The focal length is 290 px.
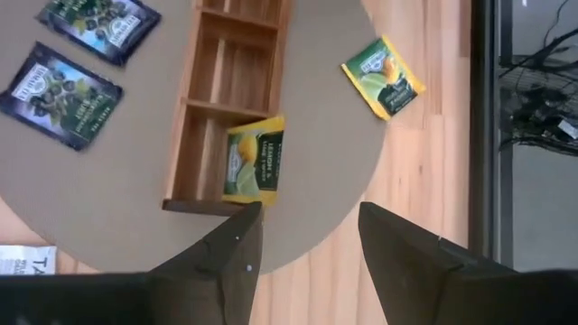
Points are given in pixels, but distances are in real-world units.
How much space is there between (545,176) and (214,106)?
1.806 metres

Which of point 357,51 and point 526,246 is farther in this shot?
point 526,246

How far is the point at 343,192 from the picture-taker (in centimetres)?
29.9

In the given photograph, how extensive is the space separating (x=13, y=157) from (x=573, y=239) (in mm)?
2063

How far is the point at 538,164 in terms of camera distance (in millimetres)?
1436

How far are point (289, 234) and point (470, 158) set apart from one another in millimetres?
229

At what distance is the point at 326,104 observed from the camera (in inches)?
11.91

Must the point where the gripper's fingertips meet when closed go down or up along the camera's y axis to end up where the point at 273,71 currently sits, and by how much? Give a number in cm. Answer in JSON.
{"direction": "up", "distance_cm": 9.5}

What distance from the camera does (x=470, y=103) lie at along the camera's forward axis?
345 mm

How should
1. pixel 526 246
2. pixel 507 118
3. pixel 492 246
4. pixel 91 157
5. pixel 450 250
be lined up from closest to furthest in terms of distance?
pixel 450 250 → pixel 91 157 → pixel 492 246 → pixel 507 118 → pixel 526 246

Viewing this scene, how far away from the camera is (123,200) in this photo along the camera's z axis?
0.251m

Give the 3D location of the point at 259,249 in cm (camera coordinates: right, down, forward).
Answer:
(-0.9, 2.8, 9.4)

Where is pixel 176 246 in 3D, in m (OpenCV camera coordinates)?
(-0.098, 0.074, 0.257)

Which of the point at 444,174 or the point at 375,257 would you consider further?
the point at 444,174

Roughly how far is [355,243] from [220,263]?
0.257 meters

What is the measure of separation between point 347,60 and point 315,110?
0.217 feet

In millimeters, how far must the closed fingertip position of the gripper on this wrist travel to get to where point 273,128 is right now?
121

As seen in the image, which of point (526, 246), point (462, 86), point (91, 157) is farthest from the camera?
point (526, 246)

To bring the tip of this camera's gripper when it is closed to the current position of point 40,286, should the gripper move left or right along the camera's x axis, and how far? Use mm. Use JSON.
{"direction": "left", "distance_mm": 40}

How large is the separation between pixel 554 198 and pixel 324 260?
1727 millimetres

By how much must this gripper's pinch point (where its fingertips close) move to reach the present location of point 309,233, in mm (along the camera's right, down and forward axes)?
(10, 50, 178)

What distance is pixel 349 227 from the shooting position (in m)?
0.297

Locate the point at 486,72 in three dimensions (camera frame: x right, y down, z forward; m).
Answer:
(0.228, -0.104, 0.334)

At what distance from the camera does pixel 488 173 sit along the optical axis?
32.2cm

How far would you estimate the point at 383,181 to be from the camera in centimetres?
31.1

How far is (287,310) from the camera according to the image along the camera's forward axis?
0.276 meters

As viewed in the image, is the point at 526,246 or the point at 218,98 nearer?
the point at 218,98
